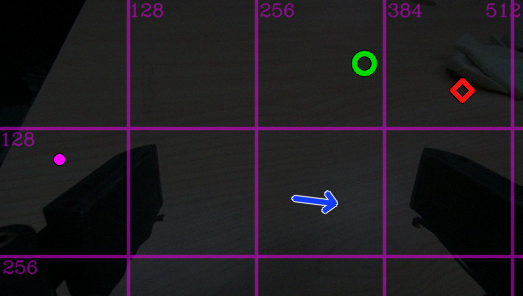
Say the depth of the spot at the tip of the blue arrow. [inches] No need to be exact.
6 inches
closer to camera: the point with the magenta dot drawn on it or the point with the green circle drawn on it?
the point with the magenta dot drawn on it
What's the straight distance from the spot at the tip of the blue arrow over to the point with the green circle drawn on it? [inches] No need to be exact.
8 inches
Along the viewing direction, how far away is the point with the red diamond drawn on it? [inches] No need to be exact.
10 inches
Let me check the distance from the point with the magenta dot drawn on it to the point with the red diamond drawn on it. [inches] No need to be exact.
13 inches
